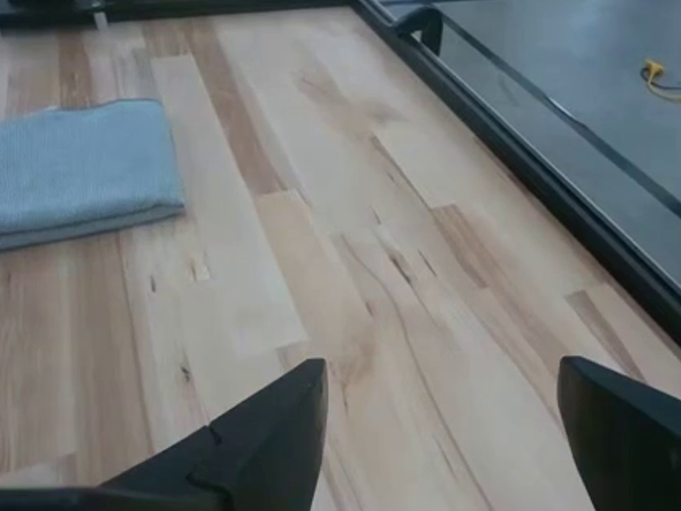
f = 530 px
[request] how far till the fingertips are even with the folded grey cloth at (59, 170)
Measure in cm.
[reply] Roughly 29.8 cm ahead of the tips.
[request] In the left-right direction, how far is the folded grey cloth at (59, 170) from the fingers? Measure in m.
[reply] 0.260 m left, roughly.
